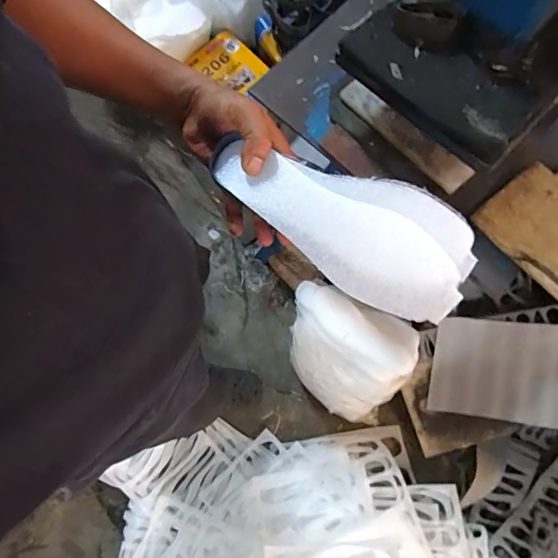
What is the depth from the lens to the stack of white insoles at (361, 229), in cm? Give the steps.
Edge pixels: (211, 171), (470, 272)
Actual span across the view ~ 25.4 cm
Apparent span = sqrt((470 - 211)**2 + (272 - 171)**2) = 278 px
Focal length ~ 450 px
Depth = focal length * actual span / apparent span = 450 * 25.4 / 278 = 41.1 cm
